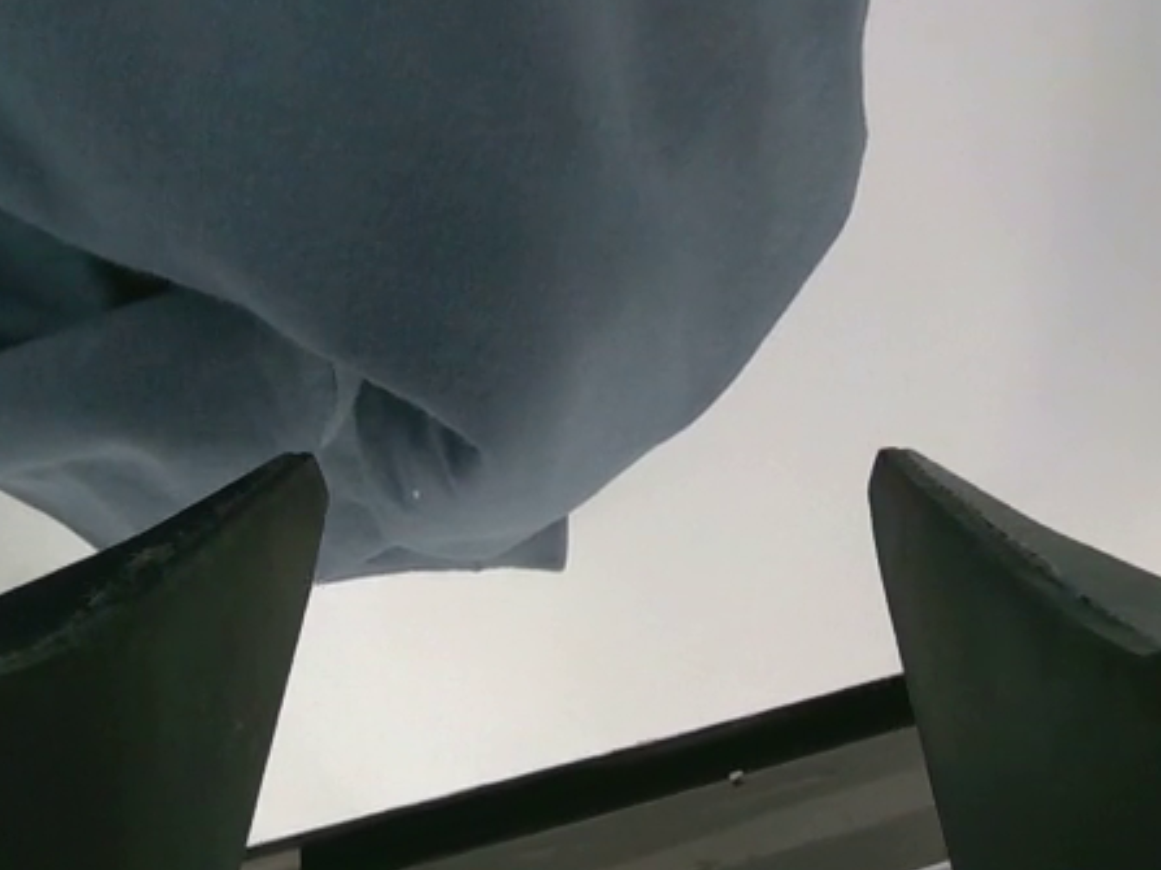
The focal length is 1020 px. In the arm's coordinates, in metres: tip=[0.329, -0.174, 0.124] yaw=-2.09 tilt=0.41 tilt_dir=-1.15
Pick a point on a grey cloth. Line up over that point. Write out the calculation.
Grey cloth: at (367, 99)
Where the gripper would land: (568, 415)
Gap right in the picture ≈ -0.024 m
Gap up in the picture ≈ 0.050 m
Picture right, in the arm's axes = (cos(yaw), sin(yaw)) = (cos(-2.09), sin(-2.09)) = (-0.496, -0.868)
Picture up, in the arm's axes = (-sin(yaw), cos(yaw)) = (0.868, -0.496)
Move = gap right × picture right + gap up × picture up = -0.024 × (-0.496, -0.868) + 0.050 × (0.868, -0.496) = (0.055, -0.004) m
New position = tip + move = (0.329, -0.174) + (0.055, -0.004) = (0.384, -0.178) m
Distance to move = √(0.055² + (-0.004)²) = 0.055 m
Lined up before moving (within 0.02 m)? 0.055 ≥ 0.02, so no
